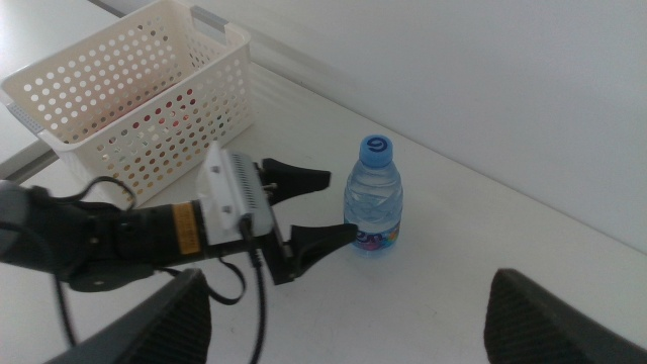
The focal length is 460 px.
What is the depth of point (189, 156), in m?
0.614
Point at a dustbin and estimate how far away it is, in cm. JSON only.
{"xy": [131, 91], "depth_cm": 68.1}
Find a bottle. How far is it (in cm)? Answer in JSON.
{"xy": [374, 197], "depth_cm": 45.8}
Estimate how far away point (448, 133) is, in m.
0.636
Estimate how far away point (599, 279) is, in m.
0.531
